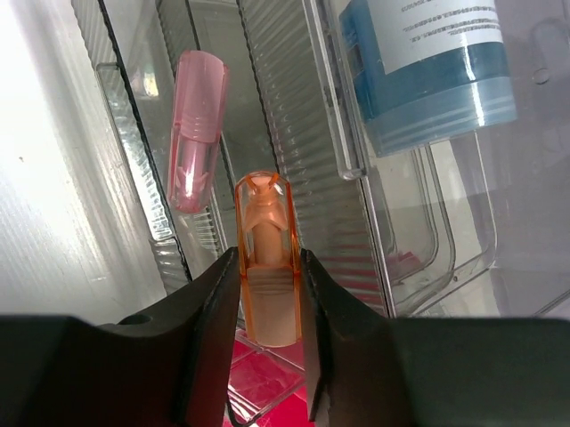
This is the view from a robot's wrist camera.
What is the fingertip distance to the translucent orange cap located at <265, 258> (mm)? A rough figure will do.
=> 13
